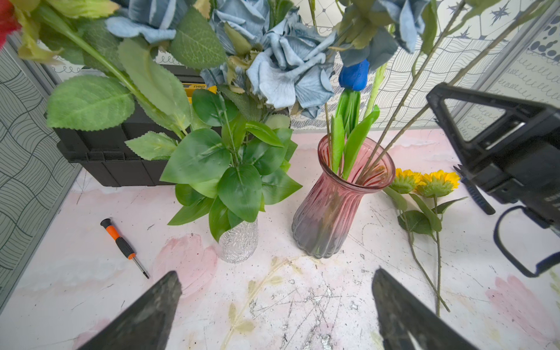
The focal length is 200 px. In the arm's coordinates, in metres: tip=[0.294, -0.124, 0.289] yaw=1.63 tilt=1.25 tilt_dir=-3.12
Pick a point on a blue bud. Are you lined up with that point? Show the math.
Blue bud: pixel (353, 78)
Going straight down, the gripper lands at: (257, 347)
Gap right in the picture ≈ 0.087 m
Gap up in the picture ≈ 0.197 m
Picture right, in the arm's axes = (cos(yaw), sin(yaw)) = (cos(1.63), sin(1.63)) = (-0.059, 0.998)
Picture up, in the arm's axes = (-sin(yaw), cos(yaw)) = (-0.998, -0.059)
Move = gap right · picture right + gap up · picture up = 0.087 · (-0.059, 0.998) + 0.197 · (-0.998, -0.059) = (-0.202, 0.075) m
Goal = tip + move = (0.294, -0.124) + (-0.202, 0.075) = (0.092, -0.049) m
Length of the move = √((-0.202)² + 0.075²) = 0.215 m
Lined up (within 0.02 m)? 0.215 ≥ 0.02, so no
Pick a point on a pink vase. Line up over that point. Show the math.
Pink vase: pixel (323, 216)
Going straight down, the gripper lands at: (257, 347)
Gap right in the picture ≈ 0.088 m
Gap up in the picture ≈ 0.132 m
Picture right, in the arm's axes = (cos(yaw), sin(yaw)) = (cos(1.63), sin(1.63)) = (-0.059, 0.998)
Picture up, in the arm's axes = (-sin(yaw), cos(yaw)) = (-0.998, -0.059)
Move = gap right · picture right + gap up · picture up = 0.088 · (-0.059, 0.998) + 0.132 · (-0.998, -0.059) = (-0.137, 0.080) m
Goal = tip + move = (0.294, -0.124) + (-0.137, 0.080) = (0.157, -0.044) m
Length of the move = √((-0.137)² + 0.080²) = 0.159 m
Lined up to begin with (within 0.02 m)? 0.159 ≥ 0.02, so no
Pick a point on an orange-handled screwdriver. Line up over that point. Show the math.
Orange-handled screwdriver: pixel (123, 246)
Going straight down, the gripper lands at: (257, 347)
Gap right in the picture ≈ -0.246 m
Gap up in the picture ≈ 0.126 m
Picture right, in the arm's axes = (cos(yaw), sin(yaw)) = (cos(1.63), sin(1.63)) = (-0.059, 0.998)
Picture up, in the arm's axes = (-sin(yaw), cos(yaw)) = (-0.998, -0.059)
Move = gap right · picture right + gap up · picture up = -0.246 · (-0.059, 0.998) + 0.126 · (-0.998, -0.059) = (-0.111, -0.253) m
Goal = tip + move = (0.294, -0.124) + (-0.111, -0.253) = (0.183, -0.377) m
Length of the move = √((-0.111)² + (-0.253)²) = 0.276 m
Lined up to begin with (within 0.02 m)? 0.276 ≥ 0.02, so no
